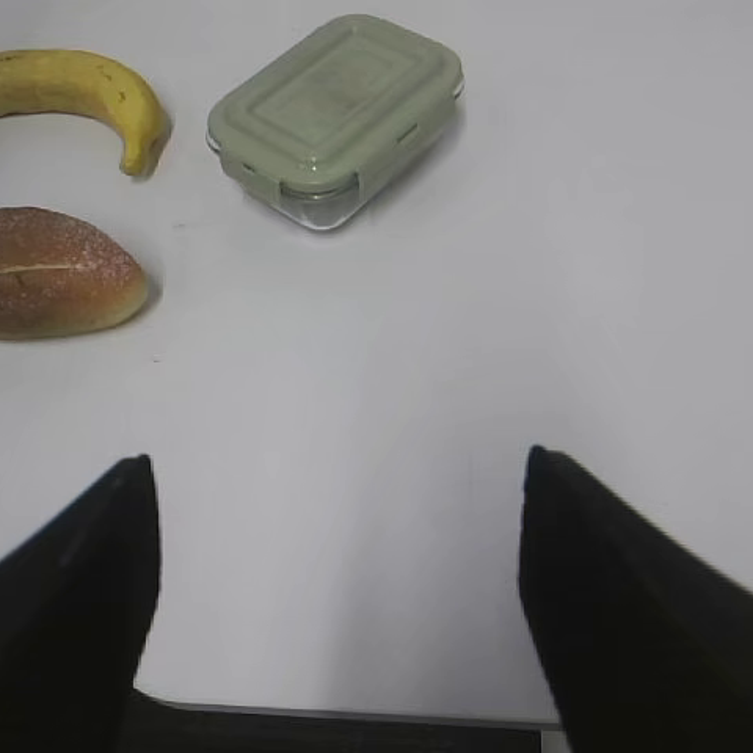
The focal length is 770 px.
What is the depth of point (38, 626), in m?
0.076
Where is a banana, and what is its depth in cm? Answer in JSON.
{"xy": [16, 82], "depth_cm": 51.3}
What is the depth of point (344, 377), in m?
0.394
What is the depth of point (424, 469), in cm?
36.1
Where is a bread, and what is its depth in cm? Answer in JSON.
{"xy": [22, 273], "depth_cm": 37.8}
